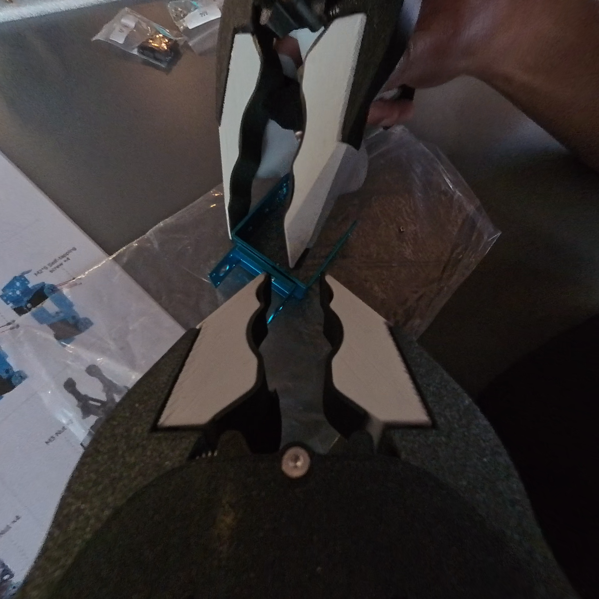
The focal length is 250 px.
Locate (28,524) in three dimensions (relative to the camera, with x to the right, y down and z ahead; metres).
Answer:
(-0.129, 0.107, 0.120)

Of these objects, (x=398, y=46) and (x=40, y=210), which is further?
(x=40, y=210)

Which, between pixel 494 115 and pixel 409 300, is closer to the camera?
pixel 409 300

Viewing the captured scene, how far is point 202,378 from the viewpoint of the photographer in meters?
0.074

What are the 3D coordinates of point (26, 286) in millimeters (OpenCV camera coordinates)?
(-160, -8, 147)

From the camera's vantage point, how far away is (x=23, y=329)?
141 mm

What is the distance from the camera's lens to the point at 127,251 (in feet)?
0.527

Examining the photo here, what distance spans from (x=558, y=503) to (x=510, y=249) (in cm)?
16.8

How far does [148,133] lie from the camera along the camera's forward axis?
18.5 centimetres

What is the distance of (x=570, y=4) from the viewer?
0.526ft

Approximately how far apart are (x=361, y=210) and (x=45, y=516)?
0.830 feet

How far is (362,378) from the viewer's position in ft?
0.244

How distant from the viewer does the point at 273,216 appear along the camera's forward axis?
0.179m

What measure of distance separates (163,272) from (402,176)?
0.197m

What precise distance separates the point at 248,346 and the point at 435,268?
0.162 meters

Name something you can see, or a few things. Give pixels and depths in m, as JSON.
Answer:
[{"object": "plastic bag", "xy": [421, 226], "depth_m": 0.196}, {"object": "grey-brown tabletop", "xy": [97, 136], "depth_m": 0.179}, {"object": "bracket", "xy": [260, 259], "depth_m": 0.147}]

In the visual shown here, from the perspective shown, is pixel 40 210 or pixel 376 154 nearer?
pixel 40 210

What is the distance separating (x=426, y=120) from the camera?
22.7 centimetres
